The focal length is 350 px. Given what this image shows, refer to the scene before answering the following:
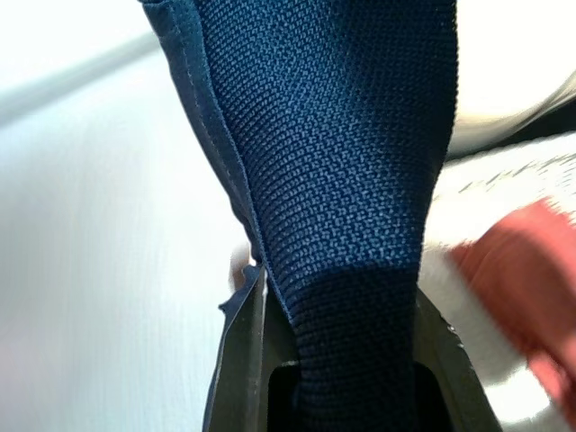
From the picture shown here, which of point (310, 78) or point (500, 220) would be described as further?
point (500, 220)

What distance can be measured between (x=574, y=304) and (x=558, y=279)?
0.018 m

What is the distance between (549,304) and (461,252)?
6.9 centimetres

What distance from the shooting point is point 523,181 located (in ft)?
0.887

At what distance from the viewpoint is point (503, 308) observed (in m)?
0.246

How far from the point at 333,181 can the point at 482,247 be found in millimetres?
243

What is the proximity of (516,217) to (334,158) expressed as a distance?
0.834ft

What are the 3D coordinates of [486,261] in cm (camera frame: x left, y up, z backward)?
(-15.0, -3.2, -26.2)

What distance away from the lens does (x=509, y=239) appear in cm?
25.7

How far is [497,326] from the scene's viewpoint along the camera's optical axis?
0.251 m

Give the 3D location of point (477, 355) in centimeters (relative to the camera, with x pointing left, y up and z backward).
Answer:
(-13.5, -9.6, -24.5)

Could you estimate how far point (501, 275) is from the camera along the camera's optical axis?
250mm

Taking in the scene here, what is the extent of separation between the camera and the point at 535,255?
24.5 cm

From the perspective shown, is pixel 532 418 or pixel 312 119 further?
pixel 532 418

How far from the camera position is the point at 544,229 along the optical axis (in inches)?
10.00

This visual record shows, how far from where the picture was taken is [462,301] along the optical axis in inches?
10.53

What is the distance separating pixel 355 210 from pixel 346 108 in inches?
0.84

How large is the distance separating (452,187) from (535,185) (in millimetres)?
85

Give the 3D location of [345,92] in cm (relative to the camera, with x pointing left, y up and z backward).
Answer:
(-1.3, 2.6, -7.4)

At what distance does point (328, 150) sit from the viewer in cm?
7.3

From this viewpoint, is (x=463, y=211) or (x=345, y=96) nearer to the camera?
(x=345, y=96)
